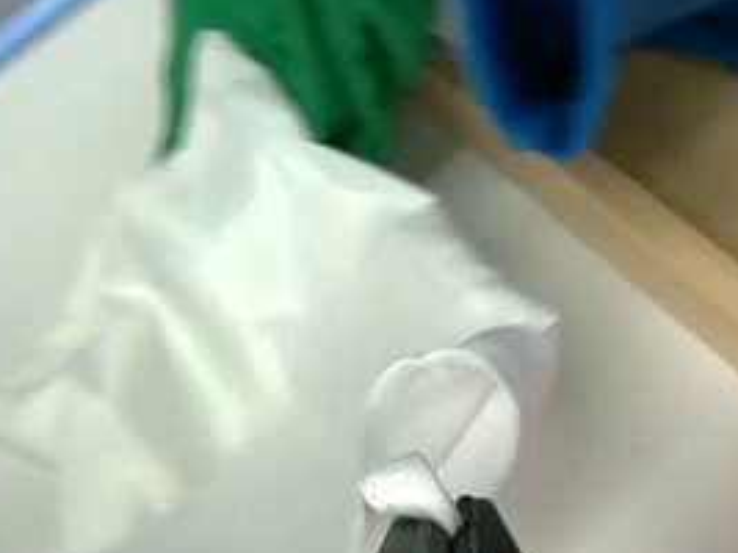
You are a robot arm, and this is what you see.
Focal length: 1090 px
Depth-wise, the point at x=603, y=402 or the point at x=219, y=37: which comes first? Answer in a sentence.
The point at x=603, y=402 is in front.
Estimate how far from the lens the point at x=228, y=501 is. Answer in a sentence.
It's about 44.9 centimeters away.
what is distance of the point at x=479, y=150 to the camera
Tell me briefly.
Estimated at 49.3 centimeters.
